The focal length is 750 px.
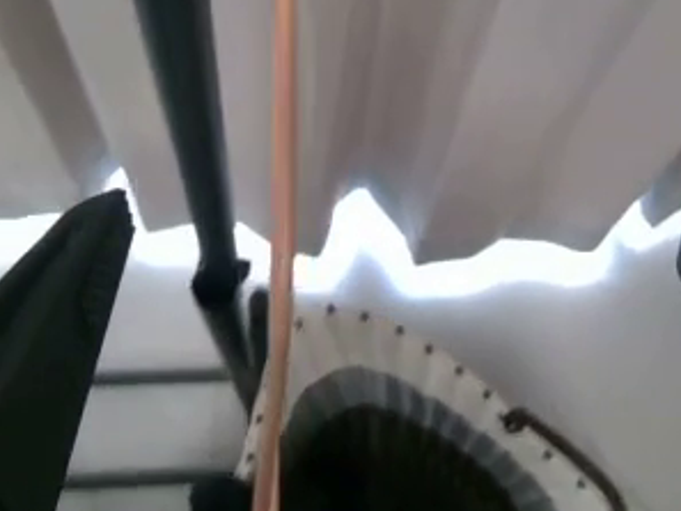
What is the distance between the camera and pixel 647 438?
1164 millimetres

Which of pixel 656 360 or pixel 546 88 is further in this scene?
pixel 656 360

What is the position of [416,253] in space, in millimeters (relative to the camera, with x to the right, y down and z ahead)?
(111, -5, 1094)

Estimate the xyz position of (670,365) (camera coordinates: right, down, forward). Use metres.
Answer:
(0.535, 0.177, 1.197)

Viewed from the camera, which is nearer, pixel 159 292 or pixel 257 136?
pixel 257 136

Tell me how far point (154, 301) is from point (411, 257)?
1.322ft

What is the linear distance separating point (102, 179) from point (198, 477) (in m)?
0.456

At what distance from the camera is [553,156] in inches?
38.17

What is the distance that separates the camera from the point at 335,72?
80.1 centimetres

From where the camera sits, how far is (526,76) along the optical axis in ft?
2.684

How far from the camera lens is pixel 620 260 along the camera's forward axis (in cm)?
123.3

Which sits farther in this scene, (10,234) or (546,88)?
(10,234)

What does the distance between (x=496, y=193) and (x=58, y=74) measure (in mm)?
590

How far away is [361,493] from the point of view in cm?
104.9

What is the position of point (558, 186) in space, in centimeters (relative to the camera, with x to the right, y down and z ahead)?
(30.2, -9.6, 102.0)

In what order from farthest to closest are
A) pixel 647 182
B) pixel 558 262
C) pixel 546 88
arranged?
pixel 558 262 > pixel 647 182 > pixel 546 88

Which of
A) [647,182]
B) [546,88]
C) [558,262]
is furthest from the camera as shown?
[558,262]

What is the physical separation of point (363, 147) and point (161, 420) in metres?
0.500

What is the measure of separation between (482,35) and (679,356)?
0.720 m

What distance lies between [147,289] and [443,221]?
0.470m

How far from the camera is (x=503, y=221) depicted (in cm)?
107.5

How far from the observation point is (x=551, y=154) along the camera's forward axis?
965 millimetres

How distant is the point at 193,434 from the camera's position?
1108 mm
